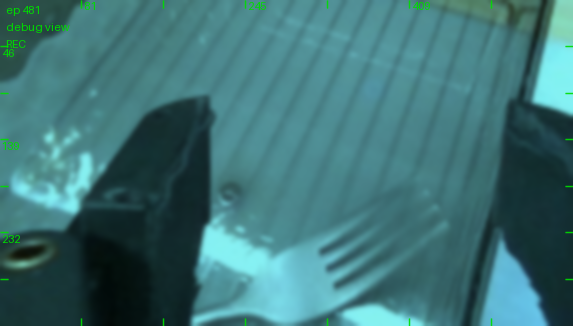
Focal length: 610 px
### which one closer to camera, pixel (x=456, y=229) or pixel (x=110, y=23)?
Pixel (x=456, y=229) is closer.

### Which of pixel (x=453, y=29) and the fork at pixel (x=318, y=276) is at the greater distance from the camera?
Probably pixel (x=453, y=29).

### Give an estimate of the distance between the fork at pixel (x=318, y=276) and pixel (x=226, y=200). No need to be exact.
Looks like 42 mm.

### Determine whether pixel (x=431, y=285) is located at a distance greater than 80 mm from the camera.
yes

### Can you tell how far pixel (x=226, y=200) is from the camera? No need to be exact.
That's 211 mm.

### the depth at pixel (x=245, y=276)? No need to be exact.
Estimated at 198 mm.

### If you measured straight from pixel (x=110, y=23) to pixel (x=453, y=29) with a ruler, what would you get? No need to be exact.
Roughly 138 mm in a straight line.

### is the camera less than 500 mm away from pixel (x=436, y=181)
yes

